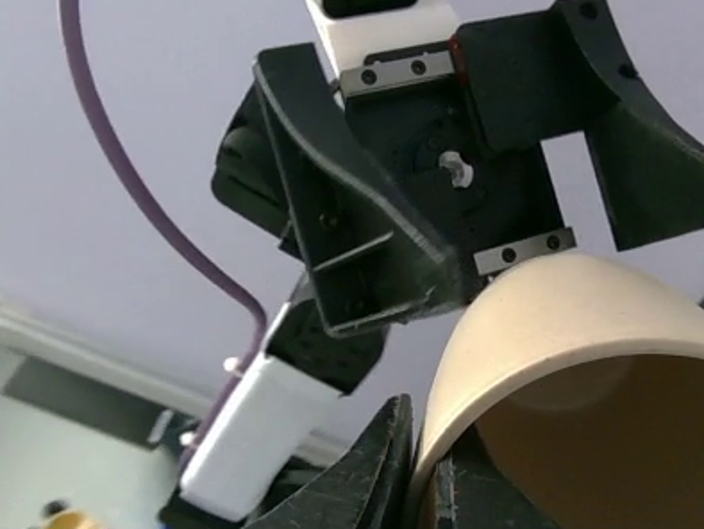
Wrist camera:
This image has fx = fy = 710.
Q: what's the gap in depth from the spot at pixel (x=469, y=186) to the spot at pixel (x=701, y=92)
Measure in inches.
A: about 13.2 inches
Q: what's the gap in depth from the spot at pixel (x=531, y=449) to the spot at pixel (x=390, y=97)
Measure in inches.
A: about 3.8 inches
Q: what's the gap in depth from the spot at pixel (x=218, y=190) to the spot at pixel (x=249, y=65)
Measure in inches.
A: about 13.0 inches
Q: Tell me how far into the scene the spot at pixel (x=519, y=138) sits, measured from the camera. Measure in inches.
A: about 10.4 inches
